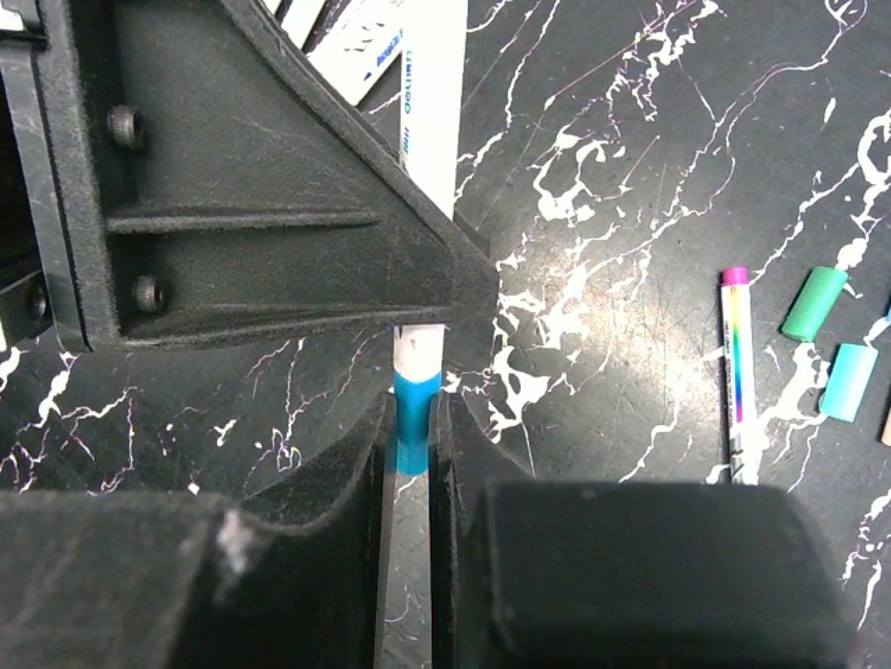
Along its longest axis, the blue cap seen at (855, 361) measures 1.2 inches.
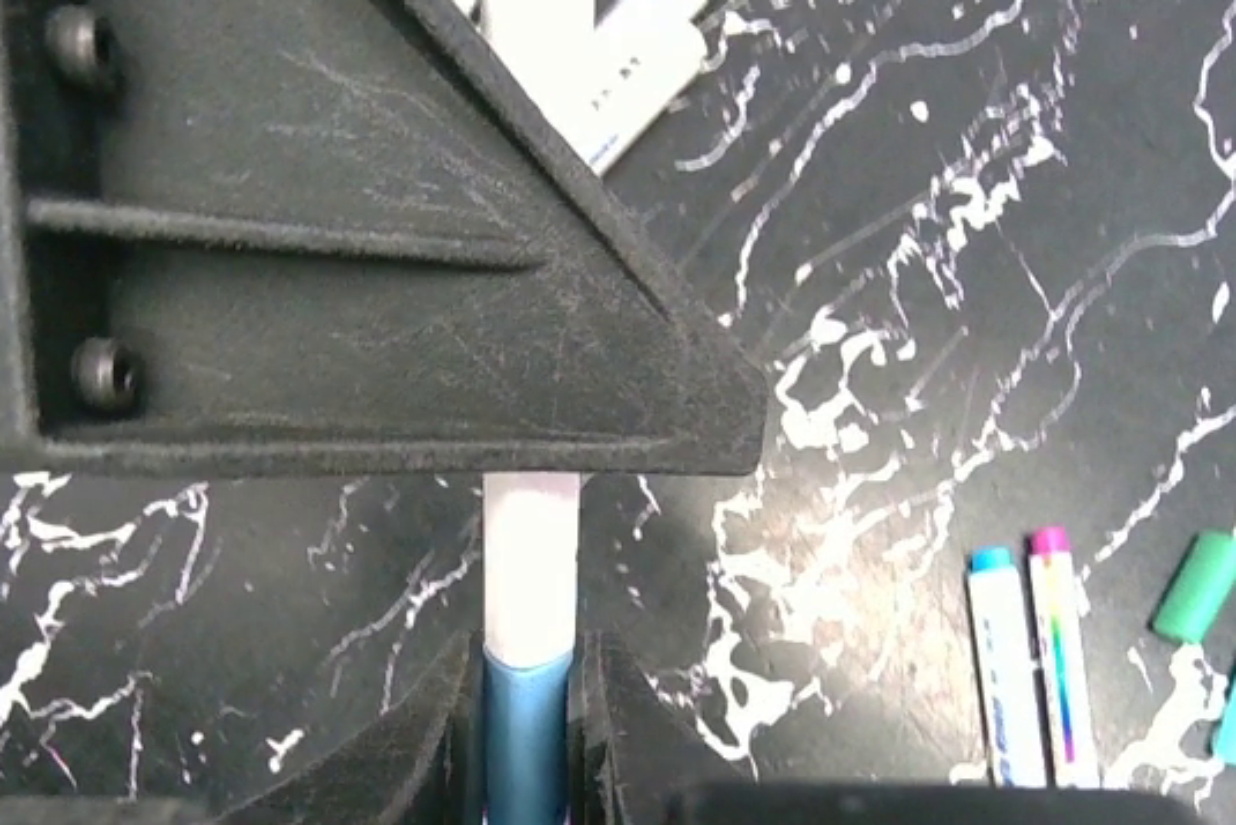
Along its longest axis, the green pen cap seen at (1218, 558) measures 1.3 inches.
